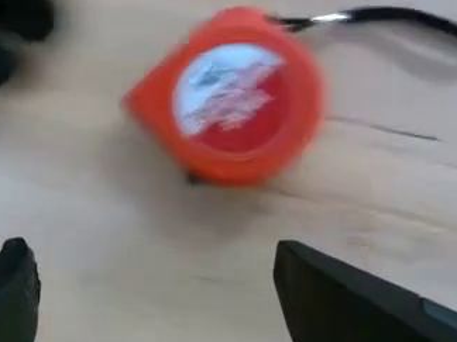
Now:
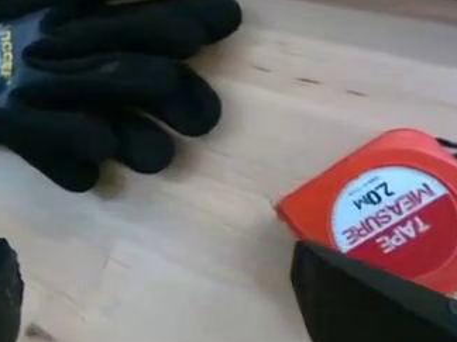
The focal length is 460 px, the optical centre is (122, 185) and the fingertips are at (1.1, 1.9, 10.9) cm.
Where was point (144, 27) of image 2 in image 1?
out of view
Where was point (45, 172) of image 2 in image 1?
out of view
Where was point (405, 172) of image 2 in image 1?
[237, 49]
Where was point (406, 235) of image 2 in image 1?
[242, 111]
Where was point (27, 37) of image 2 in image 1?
out of view
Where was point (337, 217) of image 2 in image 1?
[179, 102]
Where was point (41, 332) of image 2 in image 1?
out of view
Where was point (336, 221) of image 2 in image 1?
[178, 106]
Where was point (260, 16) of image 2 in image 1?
out of view
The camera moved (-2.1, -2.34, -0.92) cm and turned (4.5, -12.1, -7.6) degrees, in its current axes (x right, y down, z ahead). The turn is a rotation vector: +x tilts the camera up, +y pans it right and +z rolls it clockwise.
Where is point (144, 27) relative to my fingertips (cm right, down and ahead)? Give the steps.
In image 1: out of view, so can't triangulate
Depth by eye: about 20.0 cm
Right of the camera = (x - centre x) * depth / focal length = (144 - 122) * 20.0 / 460 = 1.0 cm
Down from the camera = (y - centre y) * depth / focal length = (27 - 185) * 20.0 / 460 = -6.9 cm
Offset = (right, down, depth) - fingertips = (1.0, -6.9, 20.0) - (1.1, 1.9, 10.9) = (-0.1, -8.8, 9.1) cm
Would the fingertips close on that exact spot? no
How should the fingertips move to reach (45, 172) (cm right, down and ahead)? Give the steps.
In image 1: out of view, so can't triangulate
Depth by eye: about 22.8 cm
Right of the camera = (x - centre x) * depth / focal length = (45 - 122) * 22.8 / 460 = -3.8 cm
Down from the camera = (y - centre y) * depth / focal length = (172 - 185) * 22.8 / 460 = -0.6 cm
Offset = (right, down, depth) - fingertips = (-3.8, -0.6, 22.8) - (1.1, 1.9, 10.9) = (-4.9, -2.5, 11.9) cm
Would the fingertips close on that exact spot? no
